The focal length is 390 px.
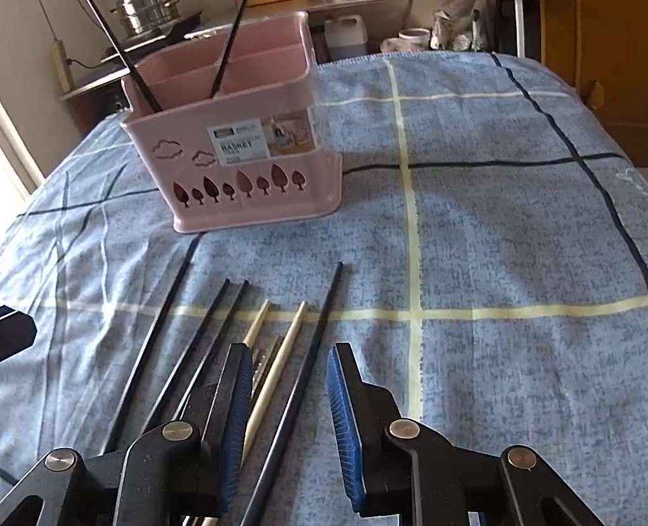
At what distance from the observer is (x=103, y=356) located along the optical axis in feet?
0.775

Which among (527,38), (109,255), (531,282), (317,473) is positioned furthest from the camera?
(527,38)

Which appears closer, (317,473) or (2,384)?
(317,473)

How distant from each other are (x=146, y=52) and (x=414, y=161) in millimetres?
1293

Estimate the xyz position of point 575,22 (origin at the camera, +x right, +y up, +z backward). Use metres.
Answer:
(0.907, 0.823, -0.957)

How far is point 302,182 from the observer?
0.287m

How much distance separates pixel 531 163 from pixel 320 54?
138.4cm

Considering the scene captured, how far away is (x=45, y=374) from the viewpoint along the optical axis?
0.755 ft

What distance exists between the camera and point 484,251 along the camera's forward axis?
0.774ft

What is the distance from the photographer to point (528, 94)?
0.388m

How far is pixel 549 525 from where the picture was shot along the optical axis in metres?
0.053

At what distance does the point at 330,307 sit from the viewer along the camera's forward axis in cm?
23.2

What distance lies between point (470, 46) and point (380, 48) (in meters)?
0.373

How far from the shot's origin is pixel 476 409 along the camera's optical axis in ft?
0.562

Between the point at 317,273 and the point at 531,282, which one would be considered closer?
the point at 531,282

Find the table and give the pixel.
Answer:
[543, 245]

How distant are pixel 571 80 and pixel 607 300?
4.573 ft

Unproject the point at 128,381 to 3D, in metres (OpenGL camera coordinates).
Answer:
(-0.123, -0.077, -0.218)
